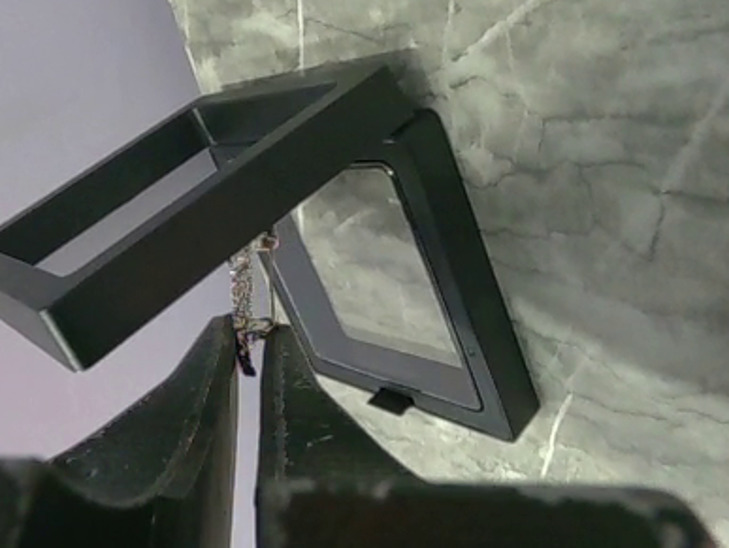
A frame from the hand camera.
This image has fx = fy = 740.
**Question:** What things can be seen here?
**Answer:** An open black box with a window, a shiny chain-like item, dark gripper fingers and a grey marbled surface.

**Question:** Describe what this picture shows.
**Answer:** A dark gripper holds a thin, shiny chain-like item beside an open black box with a window, which sits on a grey marbled surface.

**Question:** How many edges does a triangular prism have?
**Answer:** Nine edges

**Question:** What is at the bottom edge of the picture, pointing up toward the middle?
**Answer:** Dark gripper fingers

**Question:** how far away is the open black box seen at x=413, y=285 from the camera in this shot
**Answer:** 16.3 cm

